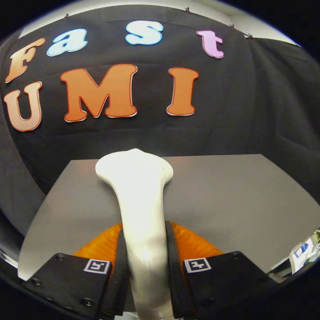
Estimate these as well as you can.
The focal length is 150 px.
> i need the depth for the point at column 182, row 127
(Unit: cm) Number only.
85.7
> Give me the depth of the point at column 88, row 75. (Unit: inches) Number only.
20.7
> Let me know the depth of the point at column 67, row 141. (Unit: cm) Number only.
65.4
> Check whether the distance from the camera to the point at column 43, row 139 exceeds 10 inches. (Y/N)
Y
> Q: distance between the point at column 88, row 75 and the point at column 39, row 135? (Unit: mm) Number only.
434
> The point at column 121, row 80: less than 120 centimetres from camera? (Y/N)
Y
